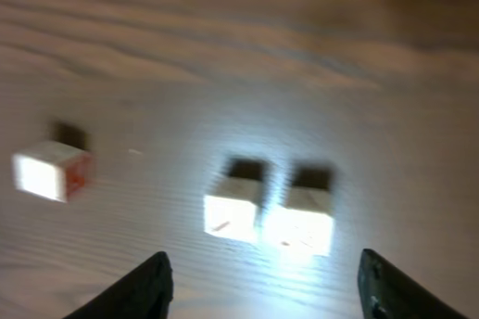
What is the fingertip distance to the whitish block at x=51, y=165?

179 millimetres.

